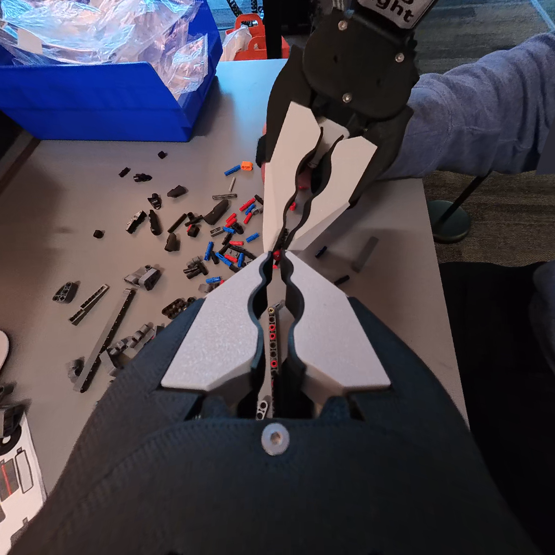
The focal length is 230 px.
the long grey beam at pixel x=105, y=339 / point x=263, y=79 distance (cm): 46.5
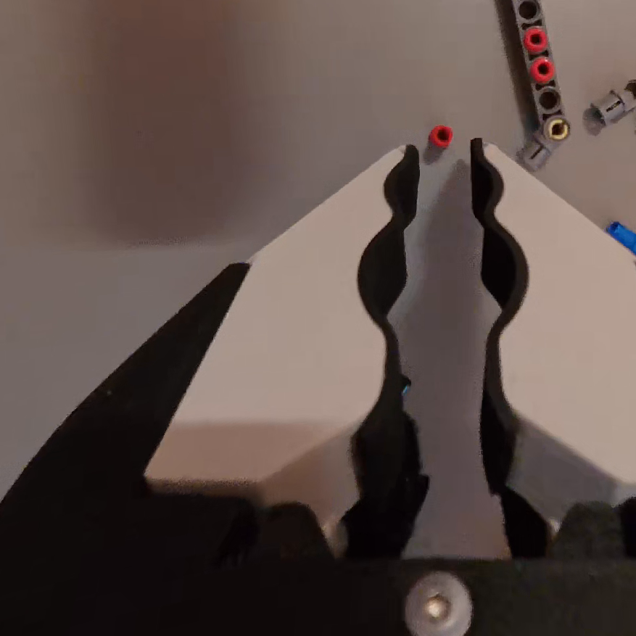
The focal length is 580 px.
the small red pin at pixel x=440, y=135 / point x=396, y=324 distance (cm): 5.4
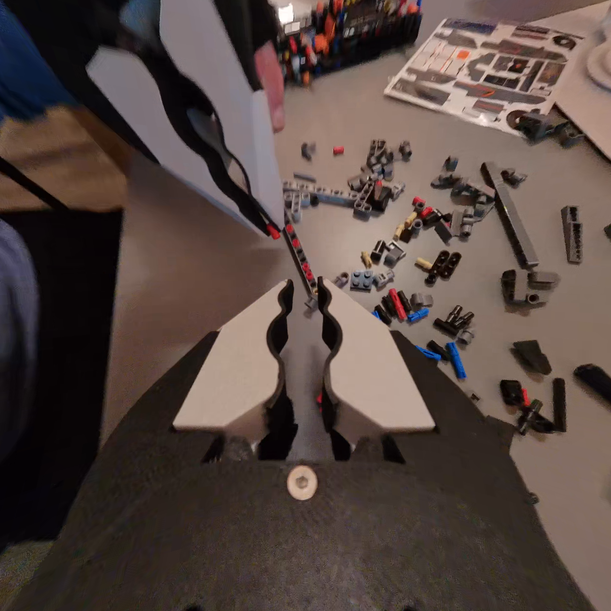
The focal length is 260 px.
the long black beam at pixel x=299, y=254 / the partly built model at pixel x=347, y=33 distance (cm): 26.8
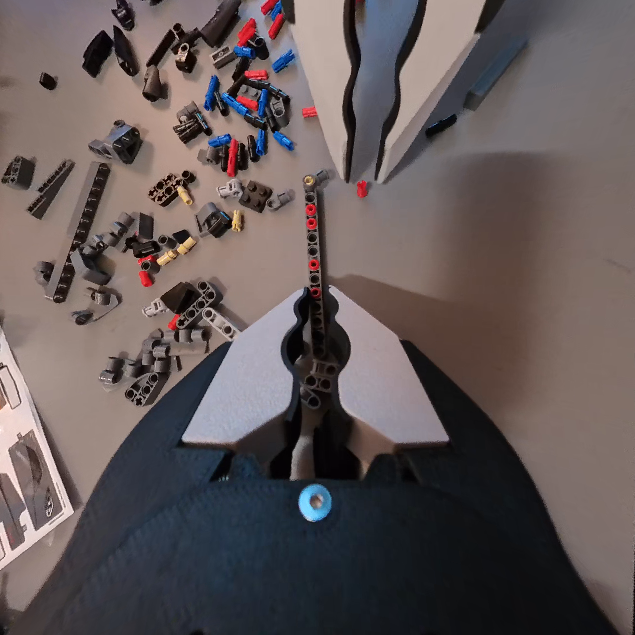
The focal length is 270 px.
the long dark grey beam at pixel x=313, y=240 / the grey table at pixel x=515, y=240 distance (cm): 10.7
